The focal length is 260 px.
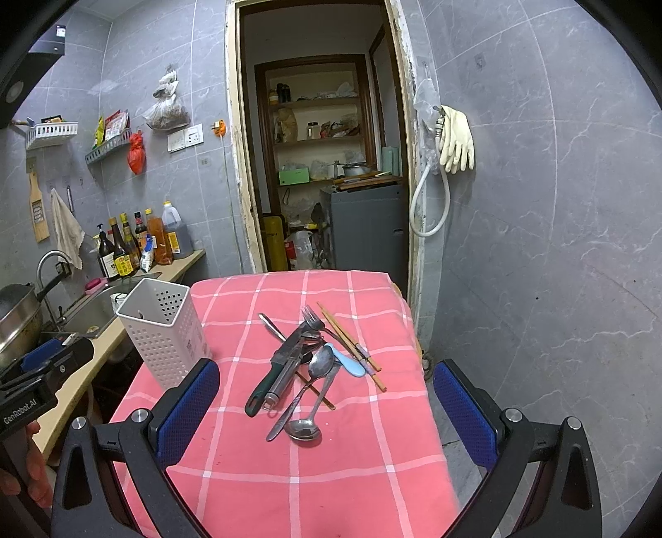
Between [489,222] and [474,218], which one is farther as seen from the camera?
[474,218]

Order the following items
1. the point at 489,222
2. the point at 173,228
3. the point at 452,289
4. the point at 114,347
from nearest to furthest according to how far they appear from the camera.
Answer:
the point at 114,347, the point at 489,222, the point at 173,228, the point at 452,289

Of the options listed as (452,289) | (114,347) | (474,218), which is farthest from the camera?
(452,289)

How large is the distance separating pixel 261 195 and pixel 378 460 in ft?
6.870

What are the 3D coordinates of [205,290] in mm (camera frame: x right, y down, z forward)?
(-299, 5, 578)

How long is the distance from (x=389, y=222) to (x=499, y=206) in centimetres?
79.9

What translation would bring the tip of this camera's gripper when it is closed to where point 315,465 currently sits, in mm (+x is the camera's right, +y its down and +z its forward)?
(-13, 156, 99)

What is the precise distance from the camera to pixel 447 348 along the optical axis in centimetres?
106.8

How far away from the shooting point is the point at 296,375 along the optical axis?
0.357m

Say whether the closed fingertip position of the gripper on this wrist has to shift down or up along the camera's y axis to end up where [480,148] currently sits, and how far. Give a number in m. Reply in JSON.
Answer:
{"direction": "up", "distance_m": 0.477}

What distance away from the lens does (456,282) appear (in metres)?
0.943

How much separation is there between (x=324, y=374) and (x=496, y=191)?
69.1cm

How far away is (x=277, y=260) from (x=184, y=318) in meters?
1.640

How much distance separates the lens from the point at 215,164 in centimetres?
84.9

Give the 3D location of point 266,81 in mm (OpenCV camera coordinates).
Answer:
(-518, -1766, 1584)

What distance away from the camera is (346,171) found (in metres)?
1.537

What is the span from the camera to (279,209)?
2.063 meters

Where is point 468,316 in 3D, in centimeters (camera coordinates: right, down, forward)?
(54.2, 10.5, 86.1)

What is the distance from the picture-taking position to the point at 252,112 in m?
1.677

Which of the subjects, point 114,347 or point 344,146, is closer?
point 114,347

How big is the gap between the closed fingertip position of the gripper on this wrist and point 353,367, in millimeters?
243

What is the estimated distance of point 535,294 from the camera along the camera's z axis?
1.583 feet

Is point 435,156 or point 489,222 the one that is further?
point 435,156

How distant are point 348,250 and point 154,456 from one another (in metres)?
1.408

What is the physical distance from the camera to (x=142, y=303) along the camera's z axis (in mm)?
302

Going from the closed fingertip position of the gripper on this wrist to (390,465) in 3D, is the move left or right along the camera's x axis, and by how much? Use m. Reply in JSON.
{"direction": "right", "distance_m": 0.067}

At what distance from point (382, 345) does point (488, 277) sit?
54.5cm
